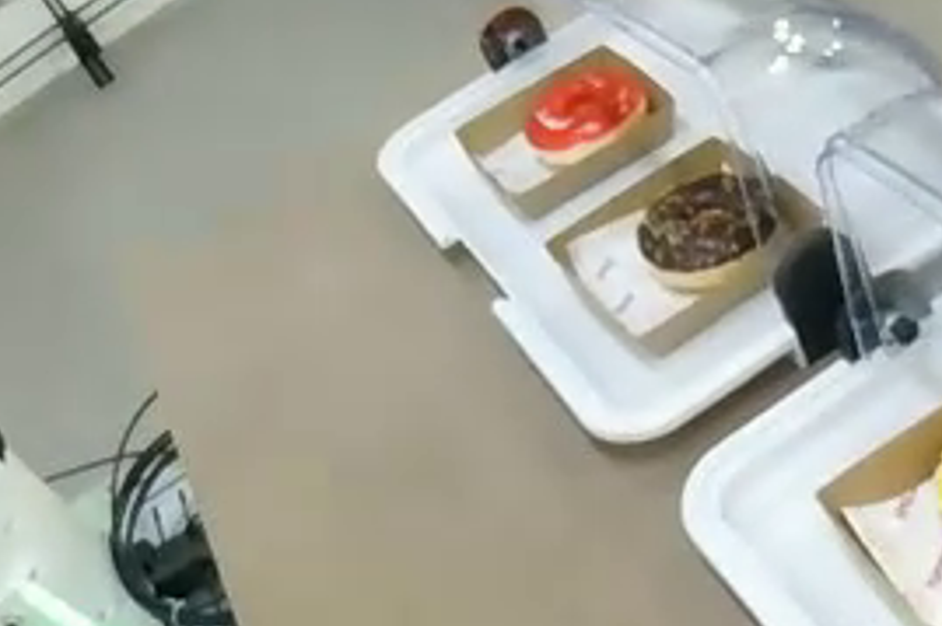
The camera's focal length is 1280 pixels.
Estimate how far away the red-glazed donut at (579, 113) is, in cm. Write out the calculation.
Real size ≈ 9.4 cm
Edges: (525, 134), (641, 84)
Apparent size = √((641 − 525)² + (134 − 84)²) = 126 px
Distance = focal length × real size / apparent size = 1280 × 9.4 / 126 = 95.5 cm
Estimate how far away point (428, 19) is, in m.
3.153
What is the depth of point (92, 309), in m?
2.919
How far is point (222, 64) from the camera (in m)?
3.514
